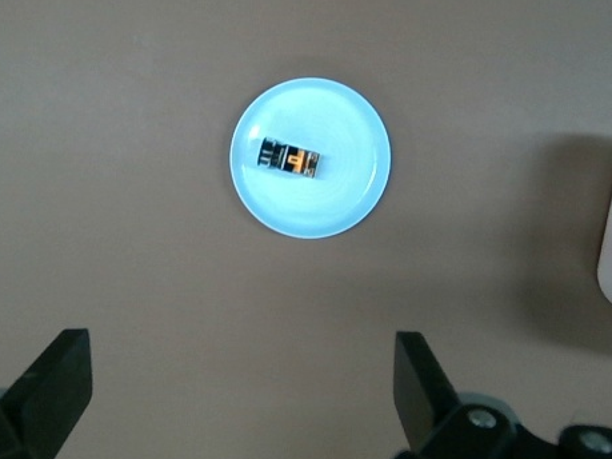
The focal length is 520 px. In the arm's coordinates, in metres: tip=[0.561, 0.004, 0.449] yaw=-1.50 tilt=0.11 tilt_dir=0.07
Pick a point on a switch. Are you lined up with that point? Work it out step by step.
Switch: pixel (292, 159)
Spot straight below the gripper: (267, 226)
Error right in the image ~ 0.030 m
Error up in the image ~ 0.077 m
Image right, in the arm's axes = (cos(yaw), sin(yaw)) = (cos(-1.50), sin(-1.50)) = (0.071, -0.997)
Image up, in the arm's axes = (-sin(yaw), cos(yaw)) = (0.997, 0.071)
Move = error right * image right + error up * image up = 0.030 * (0.071, -0.997) + 0.077 * (0.997, 0.071) = (0.079, -0.024) m
Target = tip + move = (0.561, 0.004) + (0.079, -0.024) = (0.640, -0.020) m
Distance to move = sqrt(0.079**2 + (-0.024)**2) = 0.083 m
Lined up (within 0.02 m)? 0.083 >= 0.02, so no
